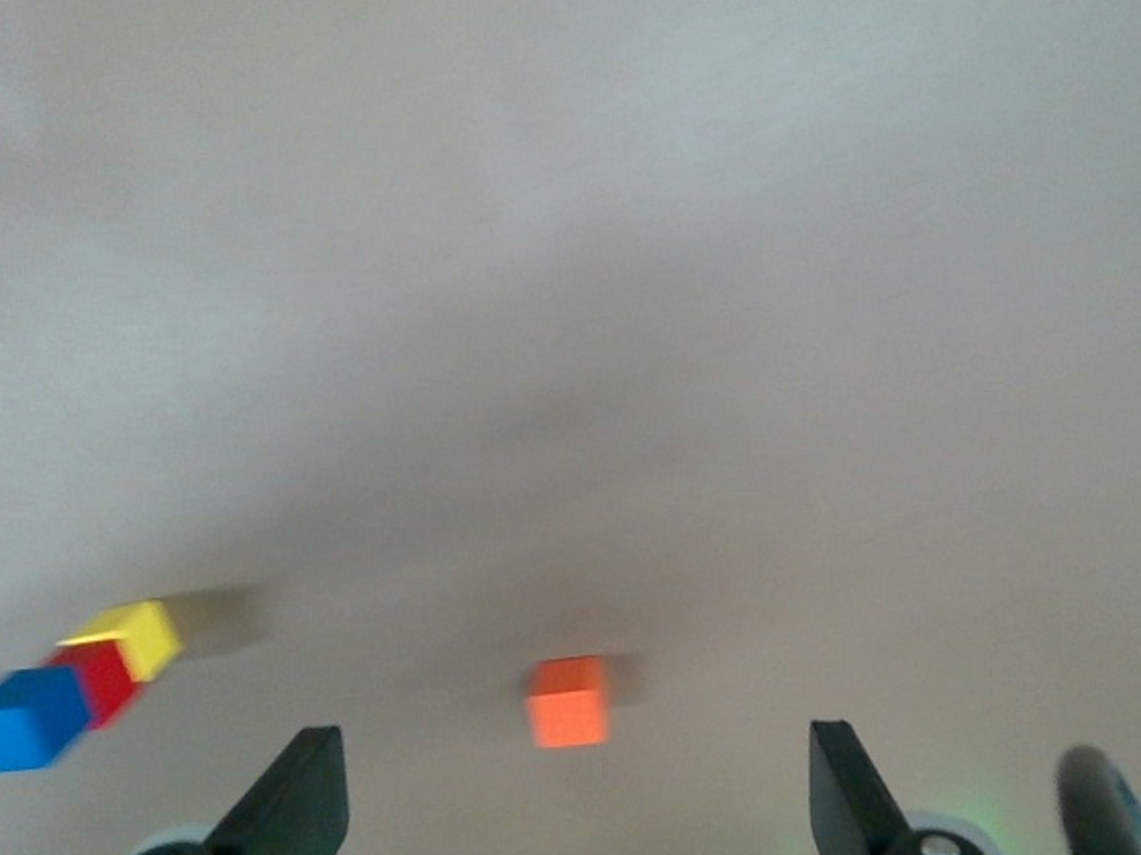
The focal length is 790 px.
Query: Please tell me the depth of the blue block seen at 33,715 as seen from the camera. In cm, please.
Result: 52.4 centimeters
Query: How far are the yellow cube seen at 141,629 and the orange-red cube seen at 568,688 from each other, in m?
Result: 0.347 meters
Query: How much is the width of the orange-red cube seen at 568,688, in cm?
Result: 6.3 centimeters
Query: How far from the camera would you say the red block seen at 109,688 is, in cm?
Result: 58.7 centimeters
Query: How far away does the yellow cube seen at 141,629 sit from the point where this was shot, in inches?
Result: 24.8 inches
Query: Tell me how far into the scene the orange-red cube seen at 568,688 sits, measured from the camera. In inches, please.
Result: 24.6 inches
